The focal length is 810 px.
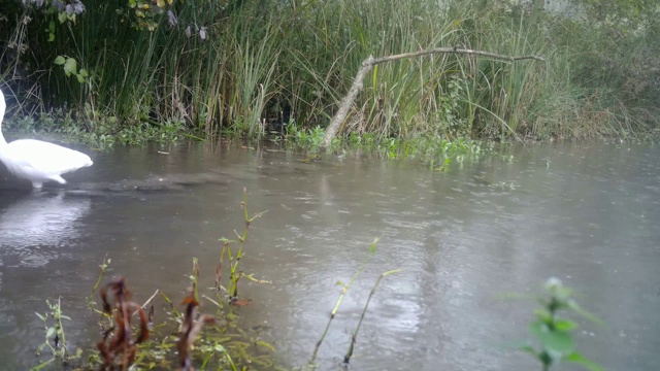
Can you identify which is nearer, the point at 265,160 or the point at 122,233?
the point at 122,233

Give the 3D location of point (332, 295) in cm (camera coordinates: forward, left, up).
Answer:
(286, -1, -39)

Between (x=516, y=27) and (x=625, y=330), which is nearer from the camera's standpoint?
(x=625, y=330)

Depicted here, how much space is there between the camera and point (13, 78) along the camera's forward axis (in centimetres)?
680

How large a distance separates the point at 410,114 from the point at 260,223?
13.7 feet

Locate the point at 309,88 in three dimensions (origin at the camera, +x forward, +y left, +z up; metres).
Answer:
(8.33, 0.21, 1.01)

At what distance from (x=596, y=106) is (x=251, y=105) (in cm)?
567

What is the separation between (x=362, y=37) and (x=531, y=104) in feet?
9.63

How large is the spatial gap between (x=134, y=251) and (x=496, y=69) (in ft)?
22.4

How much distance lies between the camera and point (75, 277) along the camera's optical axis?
290cm

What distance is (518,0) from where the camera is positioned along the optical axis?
34.8ft

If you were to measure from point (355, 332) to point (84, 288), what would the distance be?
3.26 ft

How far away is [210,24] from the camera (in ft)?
24.3

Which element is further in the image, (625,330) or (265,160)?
(265,160)

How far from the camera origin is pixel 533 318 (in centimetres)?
275

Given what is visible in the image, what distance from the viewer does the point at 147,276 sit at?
9.71 ft

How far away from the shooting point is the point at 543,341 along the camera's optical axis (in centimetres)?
92

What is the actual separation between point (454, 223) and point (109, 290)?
1.95m

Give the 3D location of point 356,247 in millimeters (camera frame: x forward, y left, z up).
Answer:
(3502, -114, -271)

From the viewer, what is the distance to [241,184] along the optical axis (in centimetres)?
489

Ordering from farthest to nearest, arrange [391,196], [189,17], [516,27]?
[516,27], [189,17], [391,196]

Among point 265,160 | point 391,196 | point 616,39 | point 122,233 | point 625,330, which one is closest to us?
point 625,330

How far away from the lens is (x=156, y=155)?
19.7 ft
